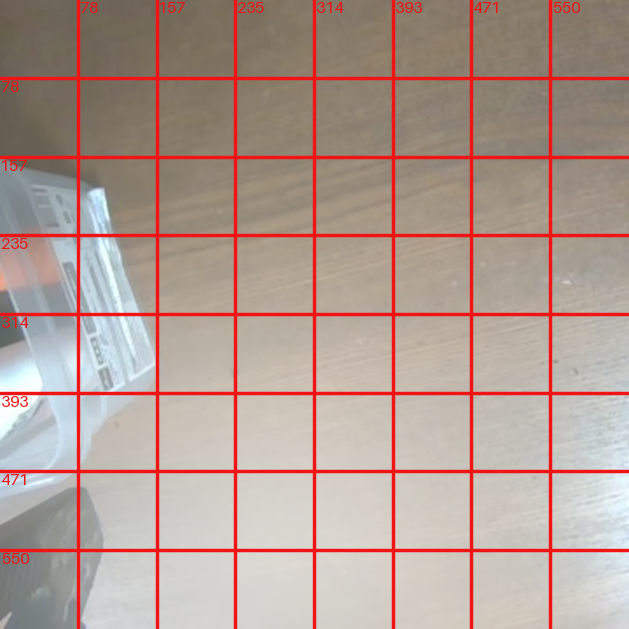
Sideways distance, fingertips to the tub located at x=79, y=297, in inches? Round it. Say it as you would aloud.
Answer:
left: five inches
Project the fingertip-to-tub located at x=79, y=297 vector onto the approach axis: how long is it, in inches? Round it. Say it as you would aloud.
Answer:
six inches
